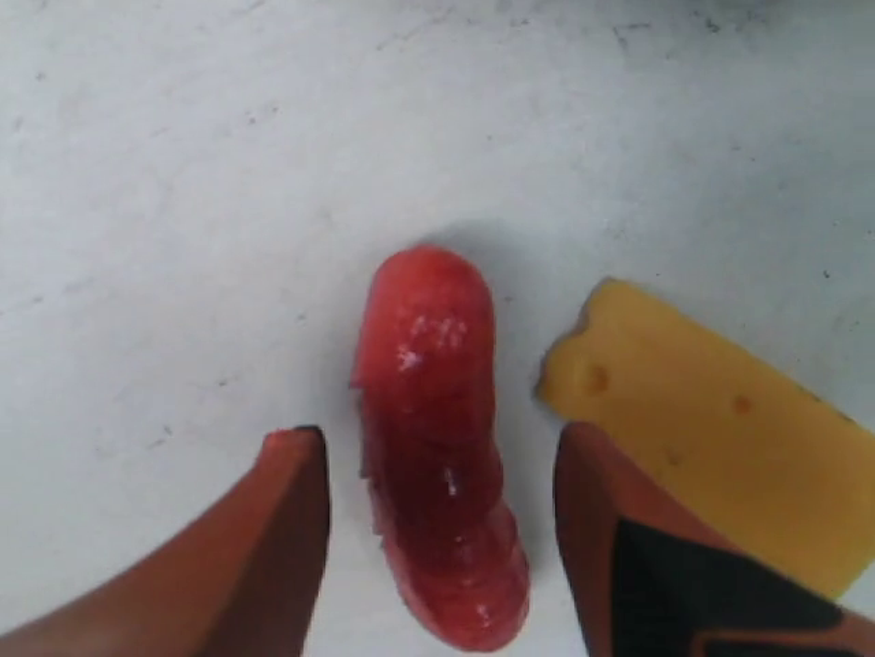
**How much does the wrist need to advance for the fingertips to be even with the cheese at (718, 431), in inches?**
0.5 in.

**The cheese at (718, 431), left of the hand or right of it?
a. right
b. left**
a. right

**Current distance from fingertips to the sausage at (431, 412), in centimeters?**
1.2 cm.

